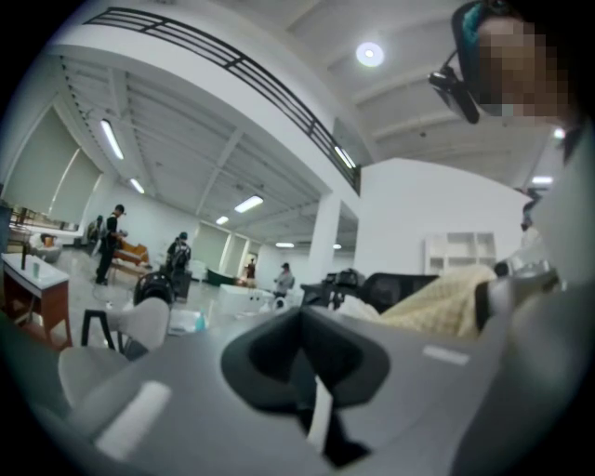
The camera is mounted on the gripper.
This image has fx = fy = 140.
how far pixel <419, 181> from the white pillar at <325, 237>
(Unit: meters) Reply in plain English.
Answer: My estimate is 2.07m.
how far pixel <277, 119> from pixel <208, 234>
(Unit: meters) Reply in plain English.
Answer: My estimate is 5.15m.
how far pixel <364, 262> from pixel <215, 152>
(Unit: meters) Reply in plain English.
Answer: My estimate is 3.09m.
